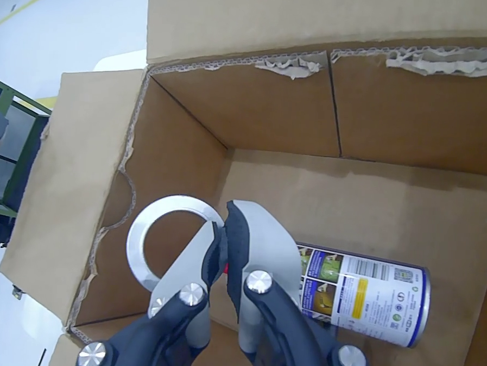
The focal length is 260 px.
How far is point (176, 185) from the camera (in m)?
0.273
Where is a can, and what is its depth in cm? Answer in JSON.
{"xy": [381, 299], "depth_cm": 18.6}
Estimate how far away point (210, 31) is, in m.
0.175
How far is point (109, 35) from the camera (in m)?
1.764
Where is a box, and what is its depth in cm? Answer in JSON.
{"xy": [400, 101], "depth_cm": 16.3}
